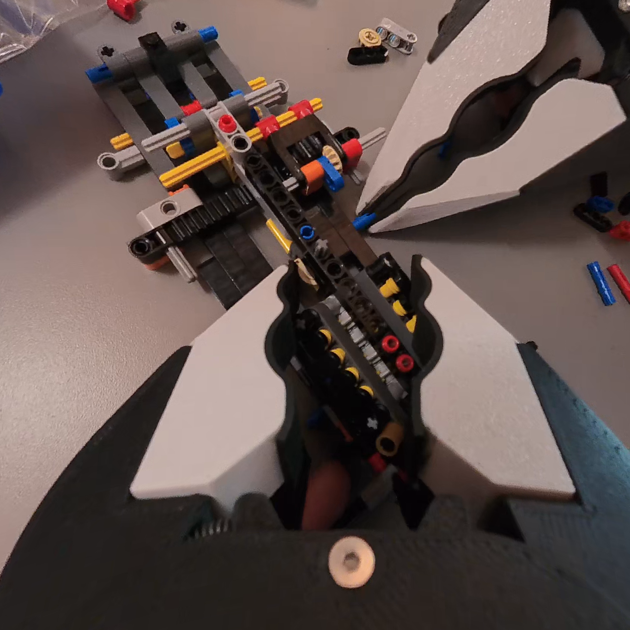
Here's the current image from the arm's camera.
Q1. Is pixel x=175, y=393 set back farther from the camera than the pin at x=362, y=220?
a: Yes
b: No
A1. b

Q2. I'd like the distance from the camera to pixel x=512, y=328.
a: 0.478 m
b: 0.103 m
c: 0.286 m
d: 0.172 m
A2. d

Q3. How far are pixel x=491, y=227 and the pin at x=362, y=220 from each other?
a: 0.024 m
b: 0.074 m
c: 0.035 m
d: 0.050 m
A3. b

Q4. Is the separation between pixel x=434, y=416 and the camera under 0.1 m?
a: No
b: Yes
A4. b

